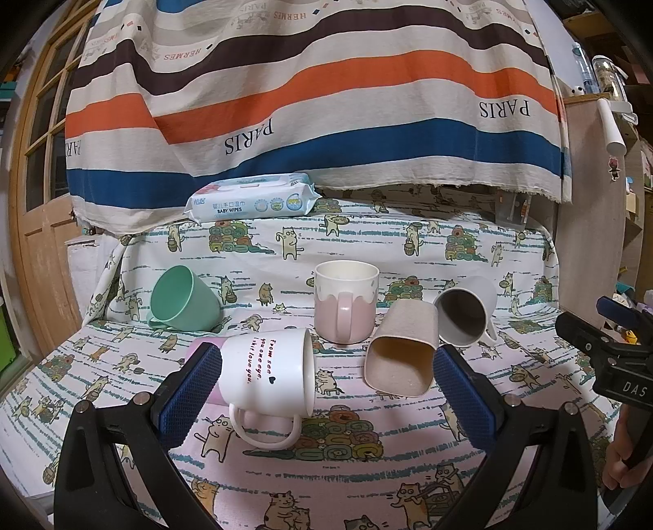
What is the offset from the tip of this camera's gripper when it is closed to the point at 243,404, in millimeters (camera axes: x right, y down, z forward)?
(-65, 70, 42)

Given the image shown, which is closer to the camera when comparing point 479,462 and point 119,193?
point 479,462

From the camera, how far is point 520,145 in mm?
306

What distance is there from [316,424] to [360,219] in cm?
29.4

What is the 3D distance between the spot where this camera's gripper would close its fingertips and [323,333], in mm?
193

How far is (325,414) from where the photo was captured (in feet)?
0.660

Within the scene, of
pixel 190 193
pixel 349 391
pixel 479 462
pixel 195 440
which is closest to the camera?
pixel 479 462

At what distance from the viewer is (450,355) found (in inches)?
3.49

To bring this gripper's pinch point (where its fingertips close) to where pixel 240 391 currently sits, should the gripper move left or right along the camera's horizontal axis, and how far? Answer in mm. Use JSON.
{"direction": "left", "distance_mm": 65}

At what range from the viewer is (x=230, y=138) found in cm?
39.8

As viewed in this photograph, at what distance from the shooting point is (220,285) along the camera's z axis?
390 mm

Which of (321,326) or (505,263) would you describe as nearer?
(321,326)

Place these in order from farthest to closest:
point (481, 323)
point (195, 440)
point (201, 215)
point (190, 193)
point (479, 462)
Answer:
point (190, 193), point (201, 215), point (481, 323), point (195, 440), point (479, 462)

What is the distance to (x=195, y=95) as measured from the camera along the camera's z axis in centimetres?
30.6

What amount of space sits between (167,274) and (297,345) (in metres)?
0.272

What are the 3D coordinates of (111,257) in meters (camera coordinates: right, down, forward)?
(-0.371, -0.026, 0.318)

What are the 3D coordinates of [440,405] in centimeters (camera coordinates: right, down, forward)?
(11.3, 12.9, 20.2)

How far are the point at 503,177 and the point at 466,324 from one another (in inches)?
11.60

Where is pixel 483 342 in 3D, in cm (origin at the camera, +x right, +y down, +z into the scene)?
(22.4, 9.9, 29.6)

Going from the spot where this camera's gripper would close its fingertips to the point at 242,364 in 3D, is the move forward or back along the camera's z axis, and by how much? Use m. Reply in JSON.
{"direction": "forward", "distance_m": 0.044}

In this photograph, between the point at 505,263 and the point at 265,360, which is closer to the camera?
the point at 265,360

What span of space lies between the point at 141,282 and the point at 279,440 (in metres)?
0.375

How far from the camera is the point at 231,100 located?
349mm

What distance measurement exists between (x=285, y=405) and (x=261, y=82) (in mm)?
504

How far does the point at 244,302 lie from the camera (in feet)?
1.329

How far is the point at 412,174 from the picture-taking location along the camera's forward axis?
0.378 m

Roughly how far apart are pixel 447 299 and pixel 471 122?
30.8 centimetres
